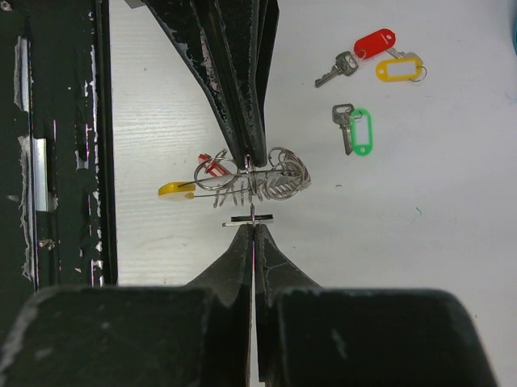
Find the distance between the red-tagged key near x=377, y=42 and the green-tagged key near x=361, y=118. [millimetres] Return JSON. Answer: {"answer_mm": 83}
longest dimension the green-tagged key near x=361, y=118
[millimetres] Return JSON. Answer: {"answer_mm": 48}
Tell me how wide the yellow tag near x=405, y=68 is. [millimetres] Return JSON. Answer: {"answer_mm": 22}
